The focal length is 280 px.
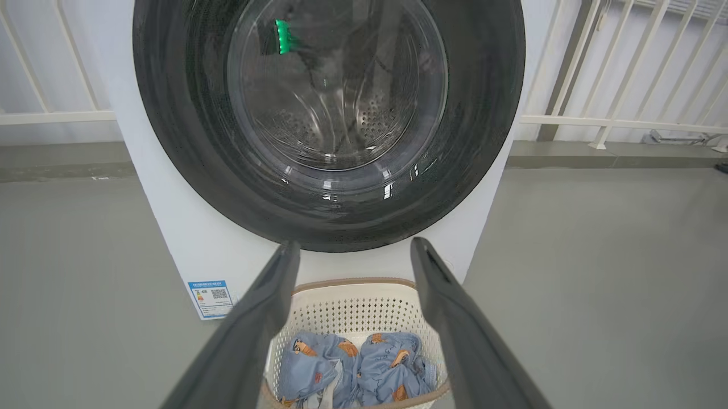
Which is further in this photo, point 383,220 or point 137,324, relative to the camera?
point 137,324

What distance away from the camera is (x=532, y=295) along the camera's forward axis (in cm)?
67.3

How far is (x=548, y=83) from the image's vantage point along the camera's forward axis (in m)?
1.287

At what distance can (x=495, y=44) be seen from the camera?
0.331 metres

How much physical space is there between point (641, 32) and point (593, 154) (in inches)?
21.44

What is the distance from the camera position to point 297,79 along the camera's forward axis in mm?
393

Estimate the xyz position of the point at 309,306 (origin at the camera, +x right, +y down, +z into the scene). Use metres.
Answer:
(-0.100, 0.202, 0.523)

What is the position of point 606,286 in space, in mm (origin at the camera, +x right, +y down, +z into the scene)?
(630, 227, 707)

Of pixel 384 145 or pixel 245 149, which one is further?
pixel 384 145

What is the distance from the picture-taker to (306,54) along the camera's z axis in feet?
1.227

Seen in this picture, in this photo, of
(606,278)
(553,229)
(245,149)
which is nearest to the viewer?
(245,149)

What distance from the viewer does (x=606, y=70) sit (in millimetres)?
1215

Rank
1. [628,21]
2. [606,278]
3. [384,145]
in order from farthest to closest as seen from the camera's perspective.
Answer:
[628,21] → [606,278] → [384,145]

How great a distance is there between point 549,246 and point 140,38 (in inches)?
39.98

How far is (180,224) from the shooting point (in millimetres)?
433

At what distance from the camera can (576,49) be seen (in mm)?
1173

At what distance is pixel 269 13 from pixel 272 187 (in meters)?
0.223

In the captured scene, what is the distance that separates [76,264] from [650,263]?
1.585m

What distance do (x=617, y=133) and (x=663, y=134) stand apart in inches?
11.04

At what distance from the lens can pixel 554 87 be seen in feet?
4.267

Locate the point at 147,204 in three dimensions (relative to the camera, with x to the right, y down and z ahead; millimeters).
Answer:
(-735, 20, 934)

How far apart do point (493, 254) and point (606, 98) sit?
3.688ft

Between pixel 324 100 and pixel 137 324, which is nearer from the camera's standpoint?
pixel 324 100
